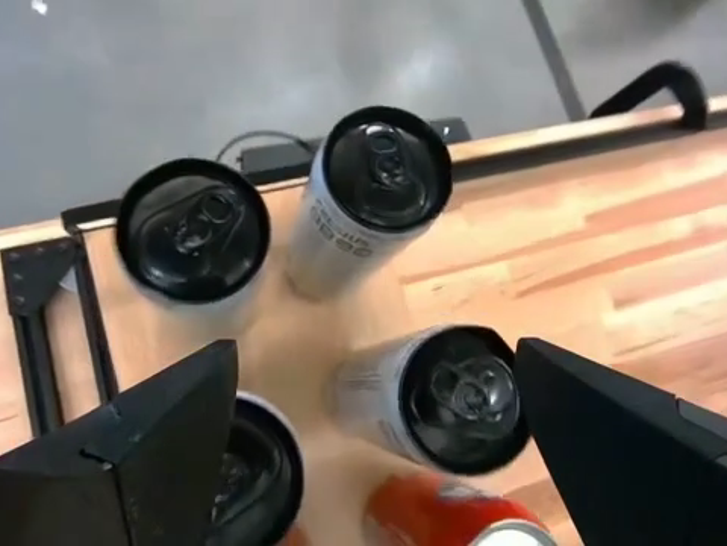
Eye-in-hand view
1. What's the depth of the surface at (x=208, y=260) in this frame in cm?
17.2 cm
2. What's the depth of the surface at (x=623, y=457) in this frame in cm?
7.5 cm
3. What's the depth of the surface at (x=468, y=72) in this frame in cm?
167.9 cm
4. What's the depth of the surface at (x=247, y=519) in this frame in cm?
15.3 cm
5. What's the depth of the surface at (x=282, y=314) in this frame in cm?
32.7 cm
6. What's the depth of the surface at (x=668, y=112) in this frame in cm?
63.7 cm
7. How much distance lies between the surface at (x=468, y=72) and the surface at (x=208, y=260), point to point in cm?
170.1 cm
8. Work out how far the surface at (x=100, y=134) is from the surface at (x=282, y=314). [cm]
128.5 cm
